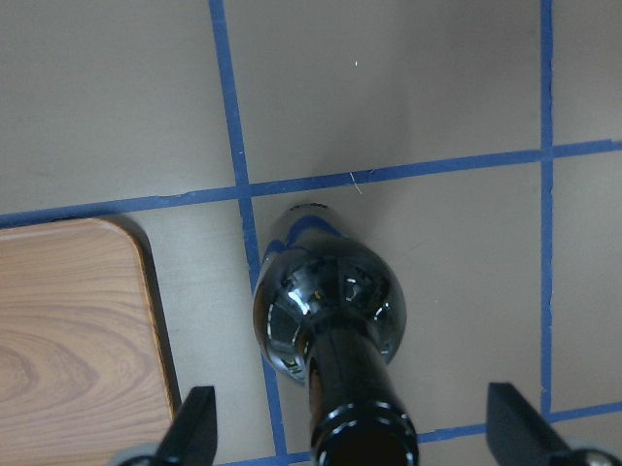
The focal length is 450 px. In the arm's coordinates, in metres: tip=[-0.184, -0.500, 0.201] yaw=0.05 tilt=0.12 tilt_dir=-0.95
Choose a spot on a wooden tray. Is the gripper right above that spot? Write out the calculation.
Wooden tray: pixel (85, 393)
Going straight down, the gripper lands at: (313, 255)
Offset right in the picture: about -0.190 m
Offset up in the picture: about -0.113 m
Picture right, in the arm's axes = (cos(yaw), sin(yaw)) = (cos(0.05), sin(0.05)) = (0.999, 0.050)
Picture up, in the arm's axes = (-sin(yaw), cos(yaw)) = (-0.050, 0.999)
Move = offset right * picture right + offset up * picture up = -0.190 * (0.999, 0.050) + (-0.113) * (-0.050, 0.999) = (-0.184, -0.122) m
Target = tip + move = (-0.184, -0.500) + (-0.184, -0.122) = (-0.368, -0.622) m
Distance to move = sqrt((-0.184)^2 + (-0.122)^2) = 0.221 m
Lined up (within 0.02 m)? 0.221 >= 0.02, so no
